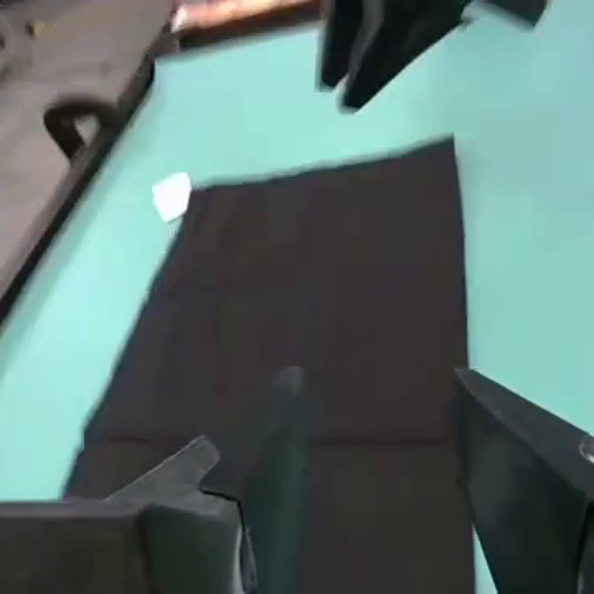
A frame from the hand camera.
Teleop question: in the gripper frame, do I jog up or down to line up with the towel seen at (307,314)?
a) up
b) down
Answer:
b
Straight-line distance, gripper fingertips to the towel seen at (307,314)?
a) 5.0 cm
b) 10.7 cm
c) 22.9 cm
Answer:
c
